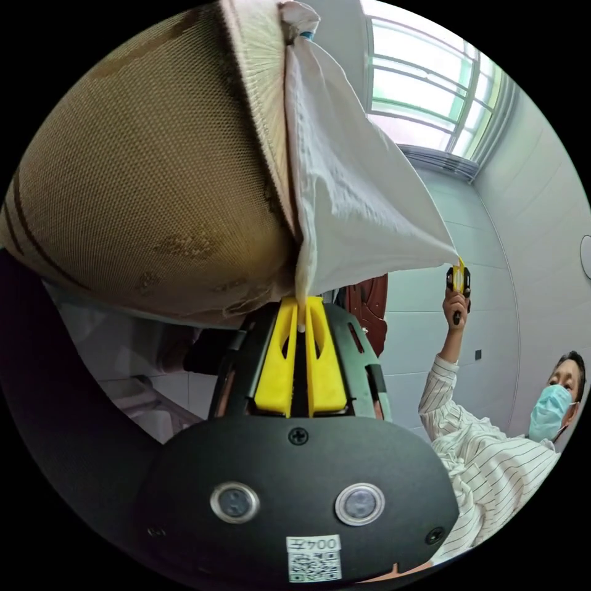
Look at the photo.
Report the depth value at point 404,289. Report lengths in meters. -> about 1.638 m
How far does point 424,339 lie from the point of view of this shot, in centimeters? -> about 149.0 cm
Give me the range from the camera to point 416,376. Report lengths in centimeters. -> about 142.1 cm
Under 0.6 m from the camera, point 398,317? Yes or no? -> no
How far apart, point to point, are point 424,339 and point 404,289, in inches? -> about 23.0 in
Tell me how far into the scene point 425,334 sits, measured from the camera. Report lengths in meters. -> about 1.502 m
